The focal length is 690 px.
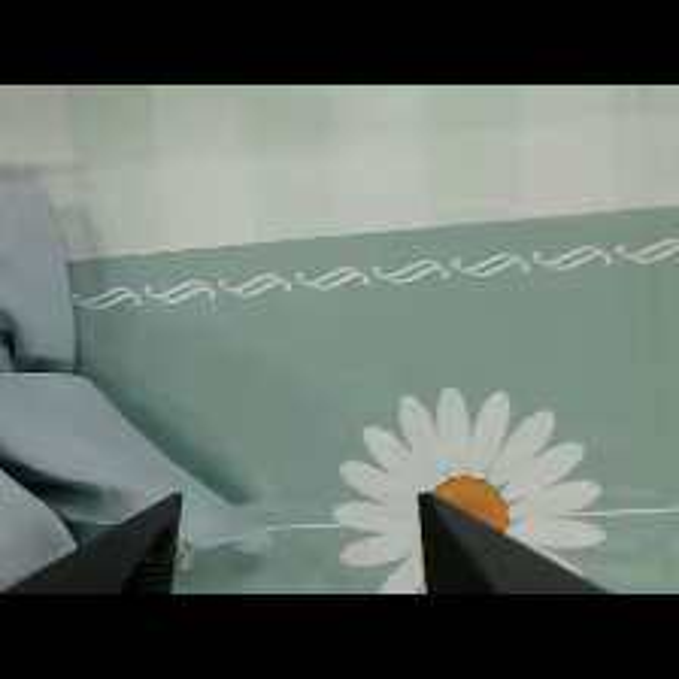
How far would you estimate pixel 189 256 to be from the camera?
0.319 metres

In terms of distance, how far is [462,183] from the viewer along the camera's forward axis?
30.8 centimetres

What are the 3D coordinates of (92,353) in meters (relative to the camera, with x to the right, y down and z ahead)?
(-0.095, -0.012, 0.328)

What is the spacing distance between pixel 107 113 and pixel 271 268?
10.2 centimetres

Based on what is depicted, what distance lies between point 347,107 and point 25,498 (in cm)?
23.5

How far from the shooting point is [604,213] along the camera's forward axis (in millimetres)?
305

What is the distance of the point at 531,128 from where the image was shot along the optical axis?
305 mm

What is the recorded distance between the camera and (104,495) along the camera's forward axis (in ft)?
1.092

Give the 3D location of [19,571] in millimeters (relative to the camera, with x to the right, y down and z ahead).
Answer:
(-133, 93, 337)

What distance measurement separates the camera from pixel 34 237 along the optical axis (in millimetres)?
323

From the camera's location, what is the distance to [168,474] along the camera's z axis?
0.331 metres

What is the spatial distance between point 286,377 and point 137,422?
0.243ft

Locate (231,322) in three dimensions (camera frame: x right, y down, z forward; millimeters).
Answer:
(-29, -26, 321)

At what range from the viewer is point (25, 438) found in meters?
0.330

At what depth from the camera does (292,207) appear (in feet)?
1.031

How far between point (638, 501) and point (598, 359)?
0.067 m

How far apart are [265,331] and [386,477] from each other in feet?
0.287

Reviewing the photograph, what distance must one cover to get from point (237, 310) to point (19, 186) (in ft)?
0.381
